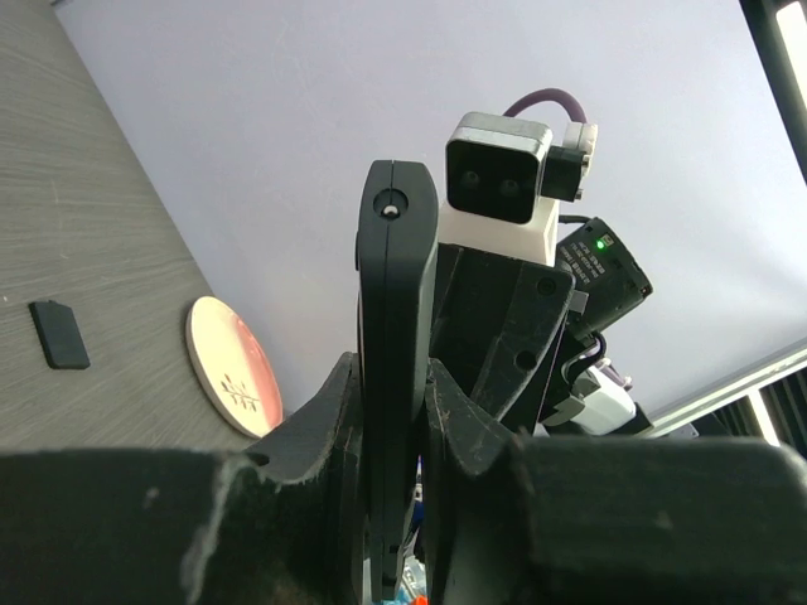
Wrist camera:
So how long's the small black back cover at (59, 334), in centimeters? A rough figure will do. approx. 6cm
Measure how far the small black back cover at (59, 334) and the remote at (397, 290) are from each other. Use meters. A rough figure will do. approx. 0.41m
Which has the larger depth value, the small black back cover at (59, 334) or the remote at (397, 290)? the small black back cover
